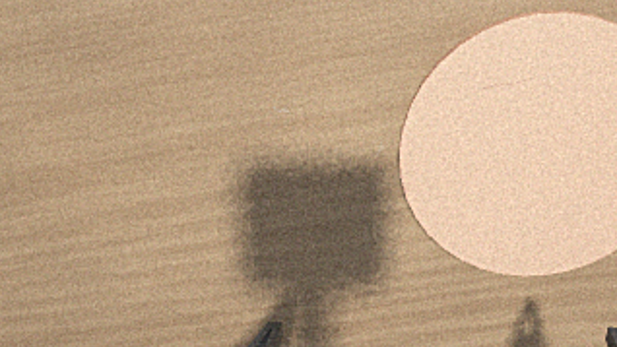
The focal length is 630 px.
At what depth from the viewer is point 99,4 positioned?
0.695ft

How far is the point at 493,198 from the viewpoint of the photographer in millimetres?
216

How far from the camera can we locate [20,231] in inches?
10.02

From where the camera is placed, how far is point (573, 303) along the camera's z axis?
9.28 inches
